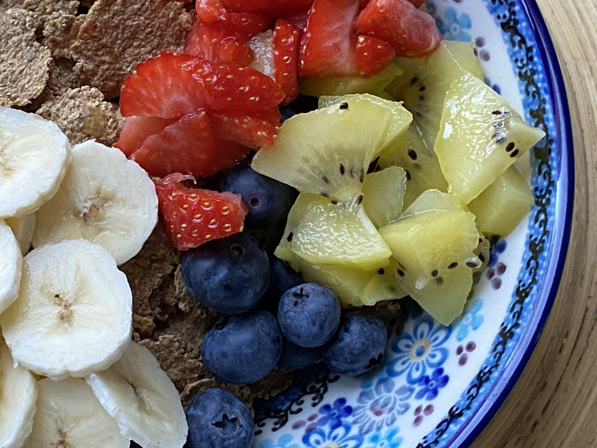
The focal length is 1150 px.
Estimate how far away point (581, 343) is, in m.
0.280
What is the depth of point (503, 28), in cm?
27.2
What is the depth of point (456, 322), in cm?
26.6
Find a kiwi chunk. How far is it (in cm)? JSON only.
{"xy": [333, 146], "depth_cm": 26.7}
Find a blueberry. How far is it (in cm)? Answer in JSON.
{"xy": [219, 428], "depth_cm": 26.4}
